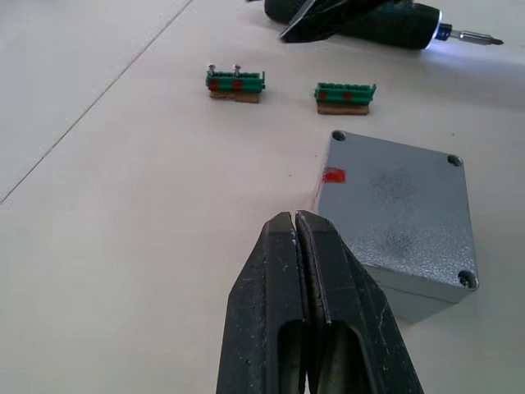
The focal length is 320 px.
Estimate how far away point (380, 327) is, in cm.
5.8
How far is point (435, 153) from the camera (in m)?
0.156
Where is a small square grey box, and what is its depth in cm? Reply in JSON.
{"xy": [394, 199], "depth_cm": 14.0}
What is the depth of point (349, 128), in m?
0.237
